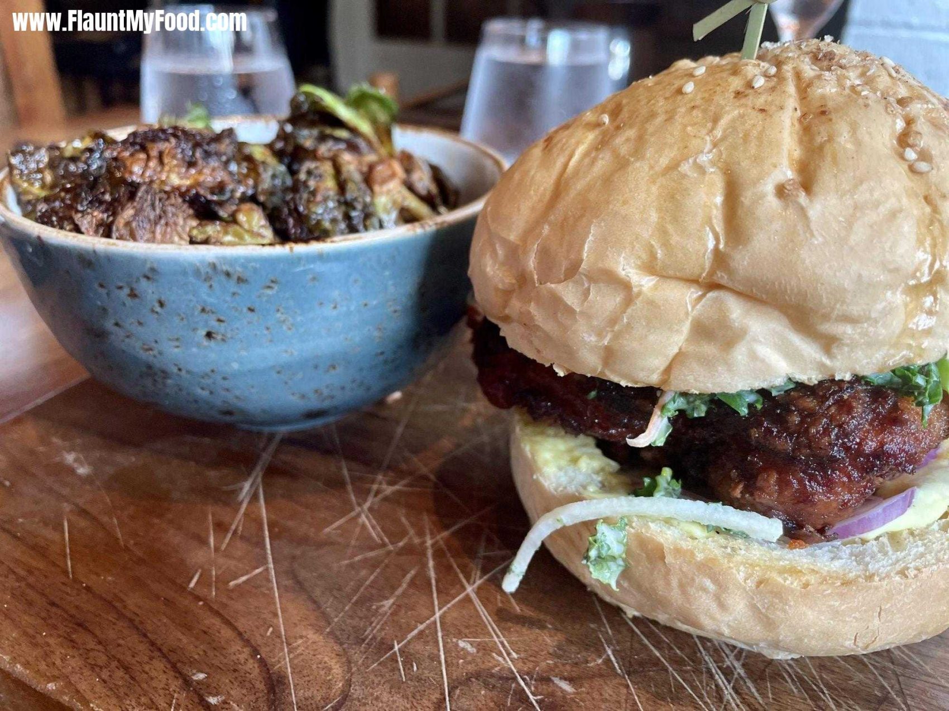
- ok so the red onion slice @ x=875, y=516 and the drinking glass @ x=539, y=78, which one is further away from the camera in this shot
- The drinking glass.
- which one is more distant the point at x=862, y=325 or the charred brussels sprout leaf @ x=343, y=113
- The charred brussels sprout leaf @ x=343, y=113.
- For the log: distance between the shredded green leaf @ x=728, y=398 and the charred brussels sprout leaf @ x=343, y=113 (cm)?
- Roughly 15 cm.
- How much is the distance from the drinking glass @ x=539, y=78 to the red onion slice @ x=875, y=516 (cm)?
- Roughly 28 cm.
- I'd like the distance from the camera to the sliced white onion @ x=638, y=509. Answer in cm.
- Roughly 23 cm.
